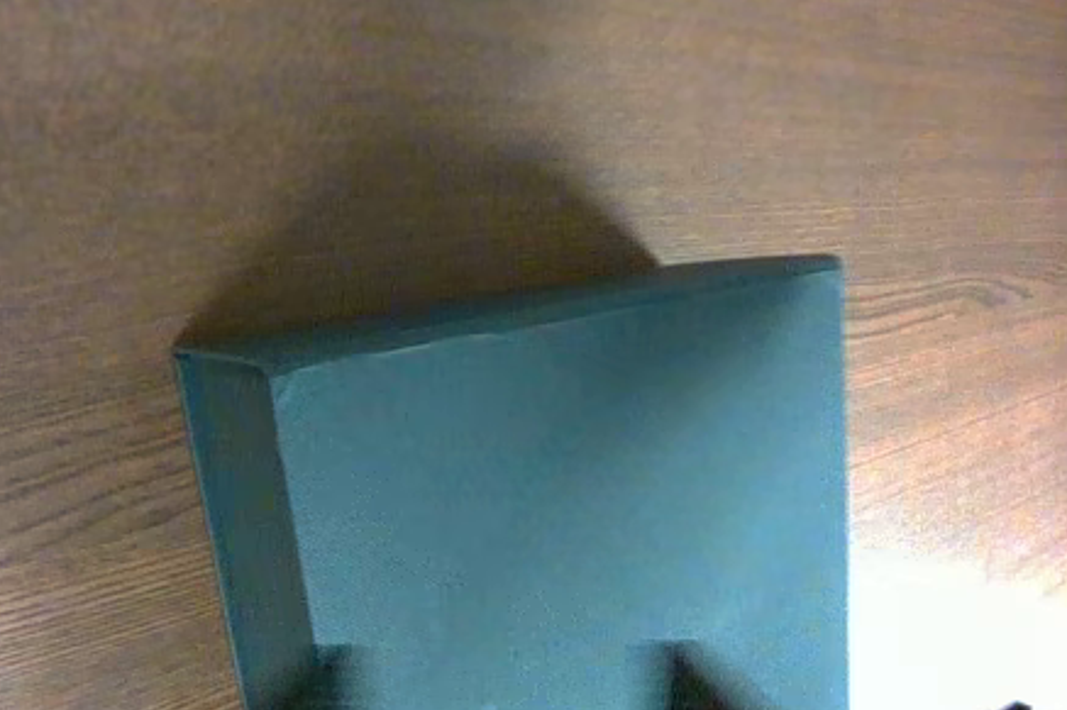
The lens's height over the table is 0.244 meters.
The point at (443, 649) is 0.086 meters above the table.
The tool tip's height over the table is 0.170 meters.
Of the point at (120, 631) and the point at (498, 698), the point at (120, 631) is lower.
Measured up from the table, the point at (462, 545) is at 0.086 meters.
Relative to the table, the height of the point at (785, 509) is 0.086 meters.
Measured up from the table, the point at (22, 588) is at 0.000 meters.
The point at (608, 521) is 0.086 meters above the table.
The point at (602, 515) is 0.086 meters above the table.
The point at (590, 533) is 0.086 meters above the table.
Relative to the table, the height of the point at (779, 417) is 0.085 meters.
